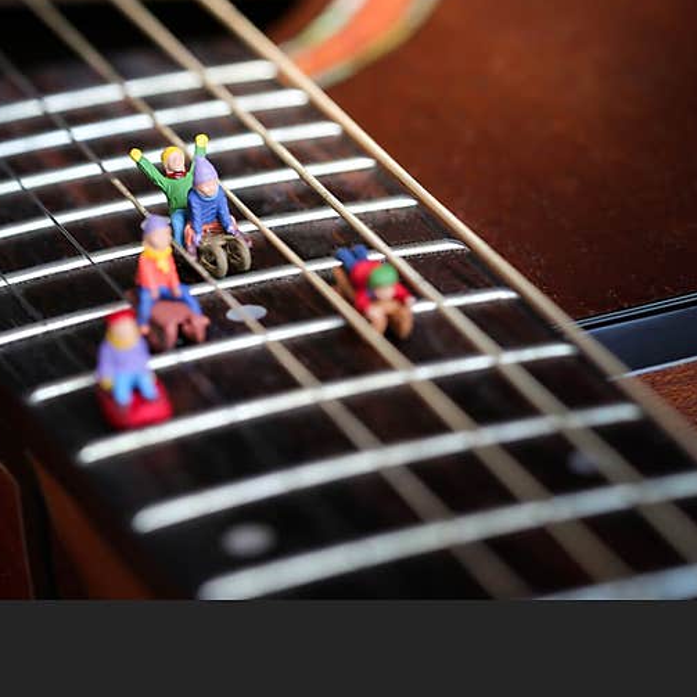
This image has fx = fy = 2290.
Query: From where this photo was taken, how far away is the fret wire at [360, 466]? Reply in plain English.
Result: The fret wire at [360, 466] sits 23.5 cm from the camera.
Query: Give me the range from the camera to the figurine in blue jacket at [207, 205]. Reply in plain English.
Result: The range from the camera to the figurine in blue jacket at [207, 205] is 26.2 cm.
